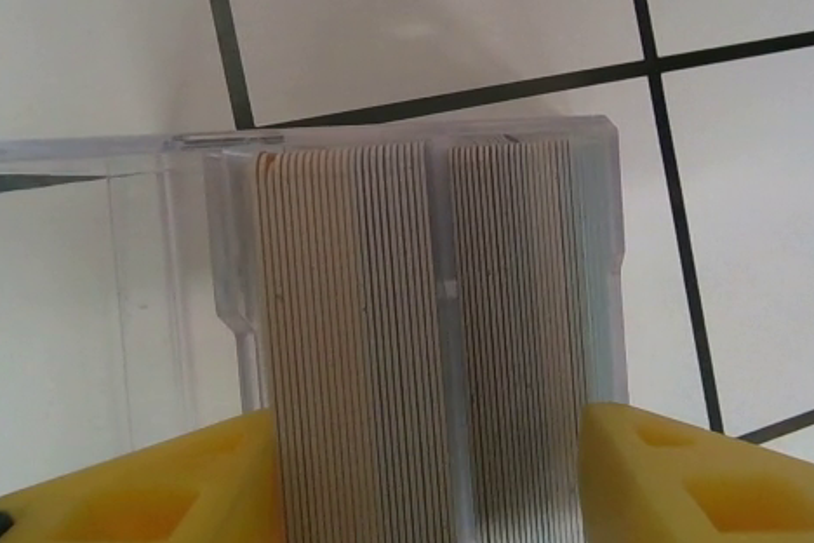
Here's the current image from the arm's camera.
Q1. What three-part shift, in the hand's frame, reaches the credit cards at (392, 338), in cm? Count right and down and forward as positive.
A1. (-0.6, -1.7, 0.1)

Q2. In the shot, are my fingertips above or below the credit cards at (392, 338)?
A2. below

